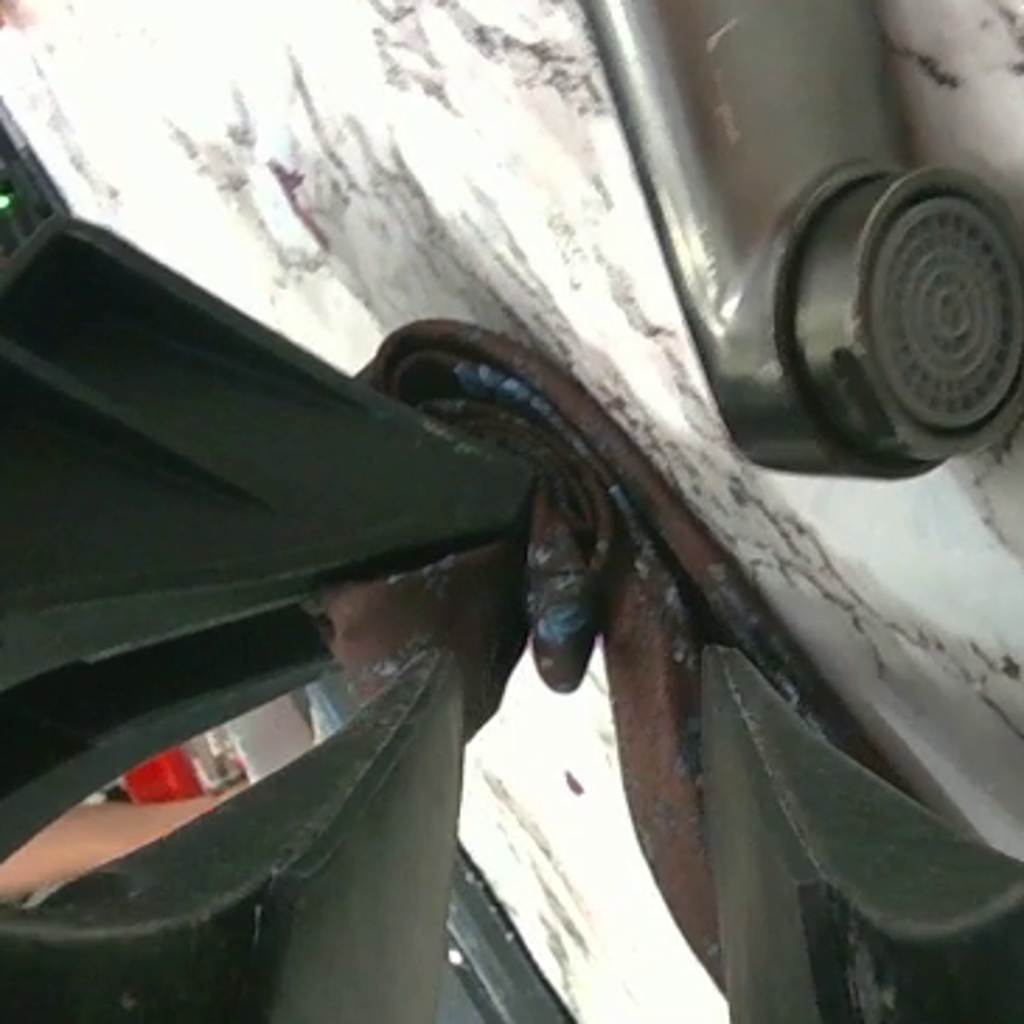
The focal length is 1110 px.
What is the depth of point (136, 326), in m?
0.17
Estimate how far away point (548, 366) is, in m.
0.18
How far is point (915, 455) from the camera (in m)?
0.09
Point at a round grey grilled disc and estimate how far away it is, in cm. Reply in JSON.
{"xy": [944, 312], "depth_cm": 8.9}
